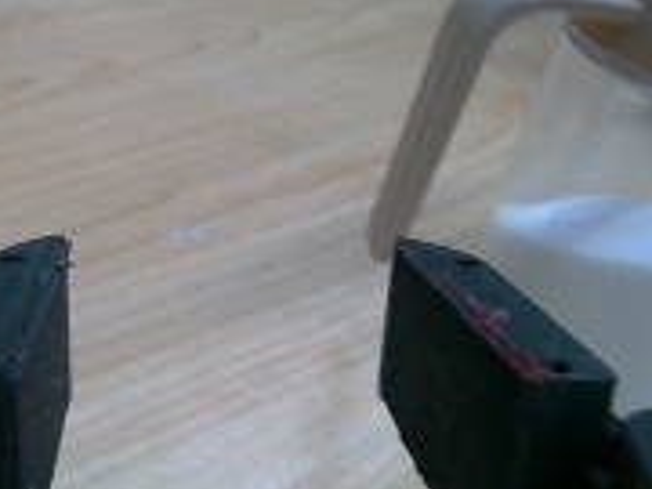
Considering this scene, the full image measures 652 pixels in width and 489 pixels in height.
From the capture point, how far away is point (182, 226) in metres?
0.23

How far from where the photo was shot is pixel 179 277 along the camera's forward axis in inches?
8.15

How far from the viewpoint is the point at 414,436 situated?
0.10m

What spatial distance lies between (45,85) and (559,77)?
184mm

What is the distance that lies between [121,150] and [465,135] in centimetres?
13.2

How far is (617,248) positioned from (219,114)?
0.16m

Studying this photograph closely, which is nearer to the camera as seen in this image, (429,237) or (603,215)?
(603,215)

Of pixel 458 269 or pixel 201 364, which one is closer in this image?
pixel 458 269

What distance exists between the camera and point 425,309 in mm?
94

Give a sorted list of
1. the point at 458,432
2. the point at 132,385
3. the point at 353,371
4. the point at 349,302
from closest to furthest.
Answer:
1. the point at 458,432
2. the point at 132,385
3. the point at 353,371
4. the point at 349,302

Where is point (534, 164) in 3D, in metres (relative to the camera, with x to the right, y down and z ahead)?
(0.046, -0.018, 0.196)

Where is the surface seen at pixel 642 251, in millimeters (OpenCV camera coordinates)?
(63, 2, 179)

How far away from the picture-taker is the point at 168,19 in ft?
1.19

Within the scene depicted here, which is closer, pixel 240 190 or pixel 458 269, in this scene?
pixel 458 269

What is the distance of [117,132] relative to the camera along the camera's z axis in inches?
10.40

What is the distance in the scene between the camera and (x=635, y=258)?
0.591 feet

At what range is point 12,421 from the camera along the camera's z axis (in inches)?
2.64

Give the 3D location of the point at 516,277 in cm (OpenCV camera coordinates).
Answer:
(4.3, 0.8, 20.1)

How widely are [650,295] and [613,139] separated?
34 mm

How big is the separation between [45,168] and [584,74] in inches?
5.98

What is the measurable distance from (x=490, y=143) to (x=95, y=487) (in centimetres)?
21.4

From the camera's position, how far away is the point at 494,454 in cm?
8.0

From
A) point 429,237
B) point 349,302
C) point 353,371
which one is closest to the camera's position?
point 353,371
